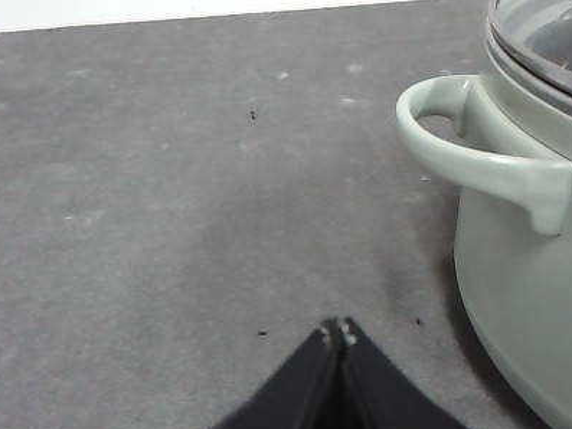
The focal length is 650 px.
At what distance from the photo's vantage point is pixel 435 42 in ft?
2.024

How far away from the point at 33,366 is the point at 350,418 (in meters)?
0.236

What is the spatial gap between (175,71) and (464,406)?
0.436m

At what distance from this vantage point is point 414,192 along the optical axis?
15.62 inches

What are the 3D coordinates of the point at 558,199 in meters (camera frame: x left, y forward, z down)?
(-0.081, 0.189, -0.004)

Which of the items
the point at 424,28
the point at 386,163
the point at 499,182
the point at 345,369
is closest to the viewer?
the point at 345,369

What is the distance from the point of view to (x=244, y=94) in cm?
54.8

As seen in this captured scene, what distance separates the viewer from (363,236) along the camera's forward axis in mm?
362

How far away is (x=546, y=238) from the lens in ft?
0.663

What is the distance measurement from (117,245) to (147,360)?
96 millimetres

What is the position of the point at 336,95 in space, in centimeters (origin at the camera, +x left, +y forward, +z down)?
(-4.1, 53.1, -9.7)

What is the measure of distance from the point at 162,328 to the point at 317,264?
3.37 inches

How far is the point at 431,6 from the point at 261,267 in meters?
0.484

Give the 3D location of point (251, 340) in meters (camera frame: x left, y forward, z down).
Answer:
(0.016, 0.303, 0.058)

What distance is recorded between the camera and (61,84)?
0.595 metres

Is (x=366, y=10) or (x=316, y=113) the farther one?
(x=366, y=10)

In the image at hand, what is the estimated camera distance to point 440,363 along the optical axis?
28.1cm

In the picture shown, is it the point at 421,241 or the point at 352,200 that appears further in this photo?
the point at 352,200

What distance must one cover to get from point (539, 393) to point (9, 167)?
38.0 centimetres

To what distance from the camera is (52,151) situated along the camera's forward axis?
48.3 centimetres

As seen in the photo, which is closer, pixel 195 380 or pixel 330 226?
pixel 195 380

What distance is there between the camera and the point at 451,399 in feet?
0.864

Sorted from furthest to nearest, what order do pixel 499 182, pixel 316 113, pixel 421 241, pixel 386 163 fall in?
pixel 316 113 → pixel 386 163 → pixel 421 241 → pixel 499 182
